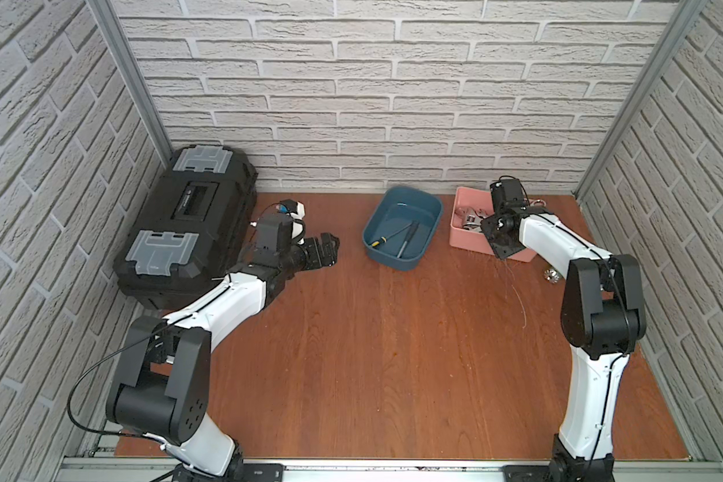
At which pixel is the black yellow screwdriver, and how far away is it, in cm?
(380, 240), 110.2 cm
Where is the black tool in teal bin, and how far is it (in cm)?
(408, 226), 114.1 cm
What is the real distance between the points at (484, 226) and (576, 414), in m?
0.44
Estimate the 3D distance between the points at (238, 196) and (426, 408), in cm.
66.2
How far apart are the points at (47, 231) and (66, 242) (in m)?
0.05
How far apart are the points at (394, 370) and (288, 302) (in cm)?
29.7
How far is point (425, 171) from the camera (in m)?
1.21
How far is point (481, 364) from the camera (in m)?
0.91
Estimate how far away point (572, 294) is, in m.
0.59
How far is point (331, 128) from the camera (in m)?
1.11
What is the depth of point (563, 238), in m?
0.67
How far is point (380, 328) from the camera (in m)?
0.96
